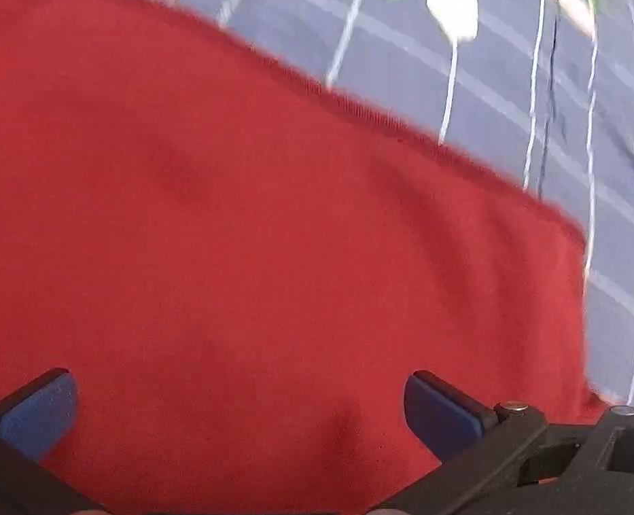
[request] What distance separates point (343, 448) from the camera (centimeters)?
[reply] I'd say 20.2 cm.
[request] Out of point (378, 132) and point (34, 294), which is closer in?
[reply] point (34, 294)
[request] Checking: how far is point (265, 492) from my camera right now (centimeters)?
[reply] Somewhere near 18.6 cm.
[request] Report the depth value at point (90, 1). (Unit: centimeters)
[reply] Approximately 20.0 cm.
